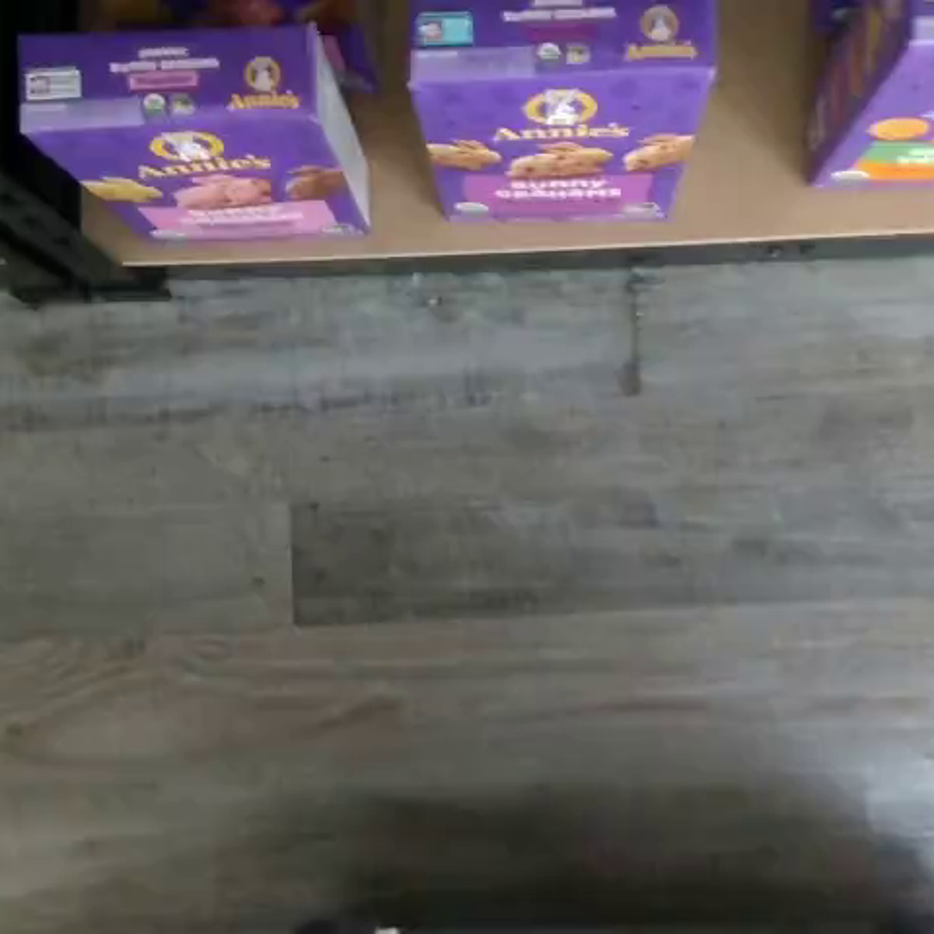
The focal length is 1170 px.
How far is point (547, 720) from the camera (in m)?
0.766
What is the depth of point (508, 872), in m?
0.759
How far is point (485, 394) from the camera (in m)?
0.793
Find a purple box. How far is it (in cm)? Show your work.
Pixel: (559, 107)
Opposite edges: (417, 110), (703, 110)
Span in pixels = 703 - 417 = 286 px
Physical span ≈ 13.8 cm
Depth = focal length × physical span / span in pixels = 1170 × 13.8 / 286 = 56.5 cm
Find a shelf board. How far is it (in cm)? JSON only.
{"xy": [744, 193], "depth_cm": 72.5}
